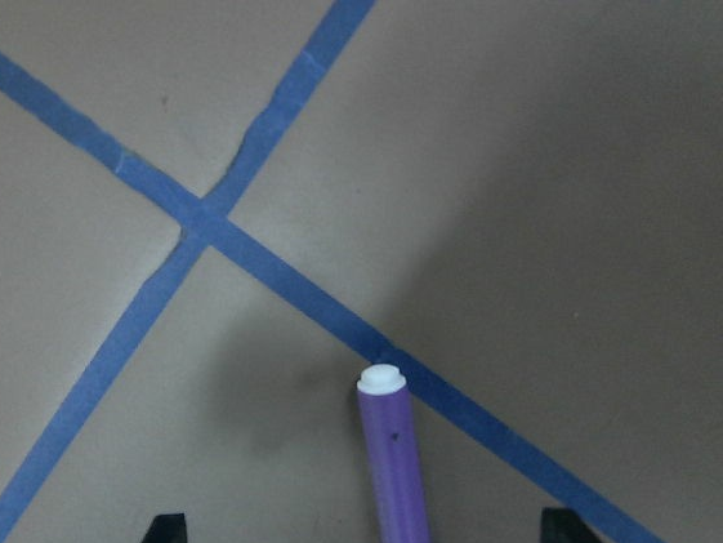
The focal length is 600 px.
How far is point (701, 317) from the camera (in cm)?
18.4
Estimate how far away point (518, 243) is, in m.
0.18
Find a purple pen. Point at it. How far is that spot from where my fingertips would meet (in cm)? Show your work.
Where the fingertips would meet: pixel (360, 526), depth: about 16.0 cm
Purple pen: pixel (383, 392), depth: about 18.1 cm
Ahead = object depth - fingertip depth = 18.1 - 16.0 = 2.1 cm
Right of the fingertips: about 0.9 cm
Down from the fingertips: about -3.3 cm
Straight-line distance = sqrt(ahead^2 + right^2 + down^2) = sqrt(2.1^2 + 0.9^2 + (-3.3)^2) = 4.0 cm
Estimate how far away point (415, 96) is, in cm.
17.7
